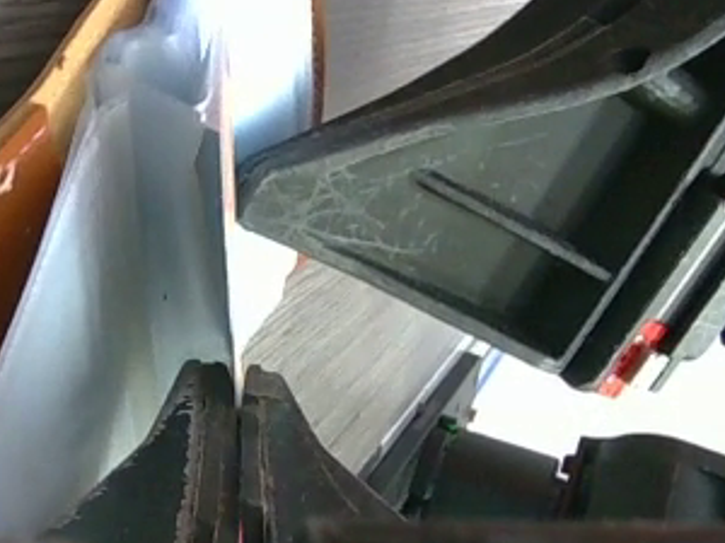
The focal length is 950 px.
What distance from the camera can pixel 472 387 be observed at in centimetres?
54.6

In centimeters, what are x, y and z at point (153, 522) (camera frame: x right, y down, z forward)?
(-1.9, 2.3, 8.4)

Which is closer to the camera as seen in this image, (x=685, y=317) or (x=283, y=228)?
(x=283, y=228)

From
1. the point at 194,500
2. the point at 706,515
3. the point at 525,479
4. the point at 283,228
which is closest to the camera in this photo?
the point at 194,500

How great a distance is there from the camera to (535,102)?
0.607ft

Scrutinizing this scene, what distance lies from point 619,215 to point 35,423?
0.427 ft

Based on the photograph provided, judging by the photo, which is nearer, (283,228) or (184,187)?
(184,187)

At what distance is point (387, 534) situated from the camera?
0.116ft

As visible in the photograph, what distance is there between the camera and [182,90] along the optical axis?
0.144 m

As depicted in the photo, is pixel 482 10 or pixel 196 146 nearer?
pixel 196 146

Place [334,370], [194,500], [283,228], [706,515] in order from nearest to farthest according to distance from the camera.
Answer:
[194,500]
[283,228]
[334,370]
[706,515]

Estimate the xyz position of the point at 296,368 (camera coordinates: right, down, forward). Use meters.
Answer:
(-0.020, 0.028, 0.274)

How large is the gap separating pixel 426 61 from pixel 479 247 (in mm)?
135

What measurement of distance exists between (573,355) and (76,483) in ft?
0.379

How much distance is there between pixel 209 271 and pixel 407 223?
57 millimetres

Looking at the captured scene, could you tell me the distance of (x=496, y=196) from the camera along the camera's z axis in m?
0.199

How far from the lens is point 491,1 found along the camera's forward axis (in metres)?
0.393

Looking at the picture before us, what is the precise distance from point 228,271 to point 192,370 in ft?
0.053

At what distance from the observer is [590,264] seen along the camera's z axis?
20.3cm

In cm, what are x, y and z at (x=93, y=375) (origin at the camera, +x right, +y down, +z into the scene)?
(-4.0, 1.6, 13.8)

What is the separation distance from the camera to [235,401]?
4.94 inches

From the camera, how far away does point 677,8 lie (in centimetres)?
19.4

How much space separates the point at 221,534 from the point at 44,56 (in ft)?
0.264
